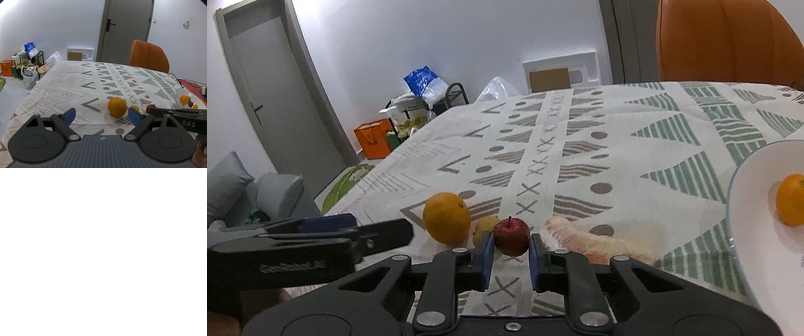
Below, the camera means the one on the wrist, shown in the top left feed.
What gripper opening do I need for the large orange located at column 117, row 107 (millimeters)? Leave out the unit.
43
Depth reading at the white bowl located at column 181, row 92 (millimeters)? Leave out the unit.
285
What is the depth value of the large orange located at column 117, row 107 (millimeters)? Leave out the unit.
186
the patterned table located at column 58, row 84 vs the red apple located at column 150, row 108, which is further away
patterned table
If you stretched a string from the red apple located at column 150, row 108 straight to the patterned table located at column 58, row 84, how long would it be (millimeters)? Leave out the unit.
250
